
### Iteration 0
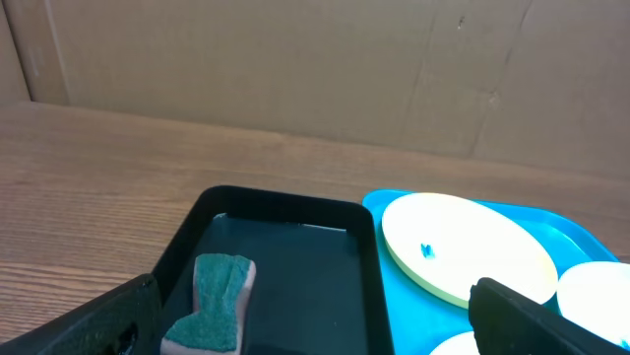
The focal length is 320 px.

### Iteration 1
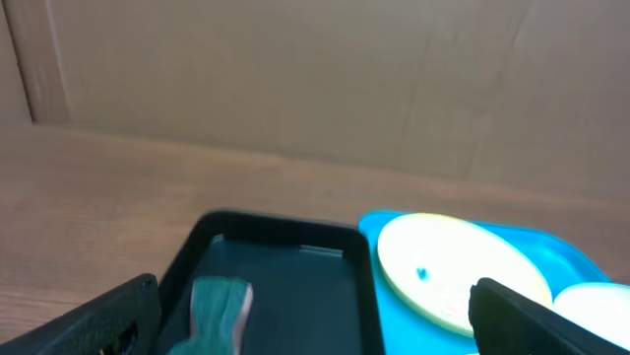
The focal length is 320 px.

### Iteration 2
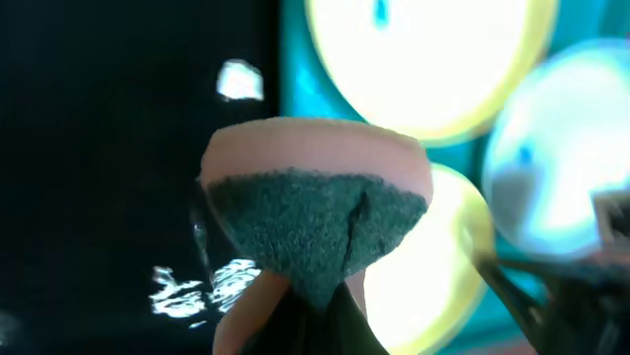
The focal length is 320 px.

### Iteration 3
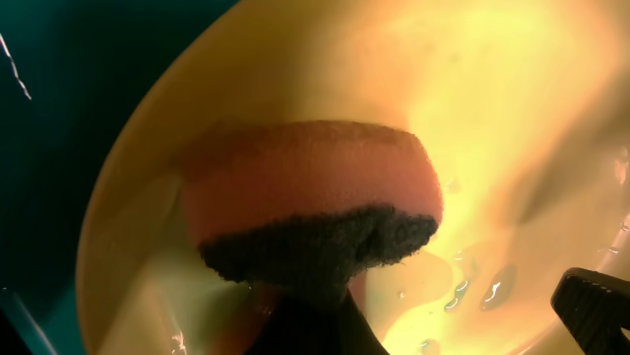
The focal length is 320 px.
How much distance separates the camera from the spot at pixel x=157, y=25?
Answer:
65 millimetres
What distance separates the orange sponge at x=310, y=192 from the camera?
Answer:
66 millimetres
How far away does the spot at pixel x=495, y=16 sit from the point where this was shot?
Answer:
72 millimetres
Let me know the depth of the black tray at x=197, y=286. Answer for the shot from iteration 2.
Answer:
225 millimetres
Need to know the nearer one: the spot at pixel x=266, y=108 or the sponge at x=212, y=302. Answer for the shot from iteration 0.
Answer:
the sponge at x=212, y=302
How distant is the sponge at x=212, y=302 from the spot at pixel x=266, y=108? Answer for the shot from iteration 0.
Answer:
415 millimetres
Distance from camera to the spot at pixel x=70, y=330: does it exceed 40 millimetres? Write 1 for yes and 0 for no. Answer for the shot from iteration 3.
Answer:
1
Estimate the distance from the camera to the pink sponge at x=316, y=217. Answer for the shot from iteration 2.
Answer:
74 millimetres
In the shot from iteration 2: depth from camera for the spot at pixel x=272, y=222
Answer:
76 millimetres
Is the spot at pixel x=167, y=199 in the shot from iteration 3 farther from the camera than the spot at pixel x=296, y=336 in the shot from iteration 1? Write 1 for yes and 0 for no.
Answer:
0
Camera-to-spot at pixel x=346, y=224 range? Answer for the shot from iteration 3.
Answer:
66 millimetres
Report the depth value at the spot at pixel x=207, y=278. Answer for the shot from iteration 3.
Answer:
80 millimetres
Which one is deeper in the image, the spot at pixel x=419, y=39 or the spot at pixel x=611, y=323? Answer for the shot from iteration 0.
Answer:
the spot at pixel x=419, y=39
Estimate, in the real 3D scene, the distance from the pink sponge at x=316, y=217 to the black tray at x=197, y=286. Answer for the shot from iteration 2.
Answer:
186 millimetres
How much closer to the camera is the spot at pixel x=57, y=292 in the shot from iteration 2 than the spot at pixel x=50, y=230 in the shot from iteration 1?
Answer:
162 millimetres
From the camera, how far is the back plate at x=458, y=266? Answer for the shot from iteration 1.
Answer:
387 millimetres
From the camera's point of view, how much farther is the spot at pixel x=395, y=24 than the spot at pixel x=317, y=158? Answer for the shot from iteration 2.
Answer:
138 millimetres
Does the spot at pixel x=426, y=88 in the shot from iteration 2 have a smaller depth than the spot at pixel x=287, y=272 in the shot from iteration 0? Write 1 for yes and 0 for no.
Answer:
1
